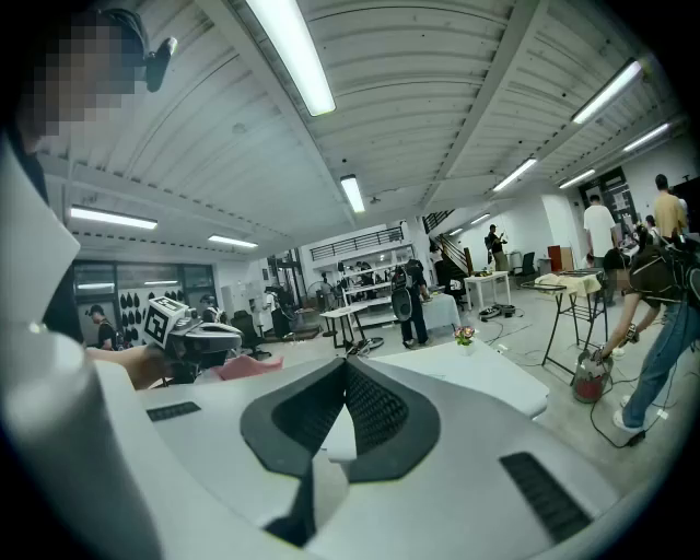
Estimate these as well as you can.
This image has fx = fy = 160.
sensor-to-surface at [377, 353] distance: 2.61 metres
table pixel: [493, 372]
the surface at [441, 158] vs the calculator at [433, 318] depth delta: calculator not visible
the surface at [387, 184] camera depth: 2.88 metres
